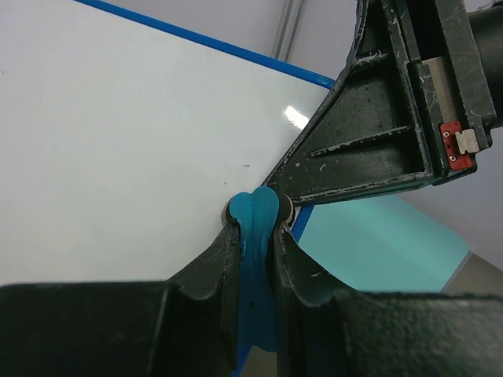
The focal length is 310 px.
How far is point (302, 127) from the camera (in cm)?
16.3
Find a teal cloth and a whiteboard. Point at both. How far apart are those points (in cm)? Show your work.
Teal cloth: at (254, 210), depth: about 13.5 cm
Whiteboard: at (137, 126), depth: about 17.9 cm
Offset in the image plane: about 8.3 cm
Depth offset = 17.9 - 13.5 = 4.4 cm
Straight-line distance = sqrt(offset in the image plane^2 + depth offset^2) = sqrt(8.3^2 + 4.4^2) = 9.4 cm
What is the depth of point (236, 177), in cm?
16.5
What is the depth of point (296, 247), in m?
0.111
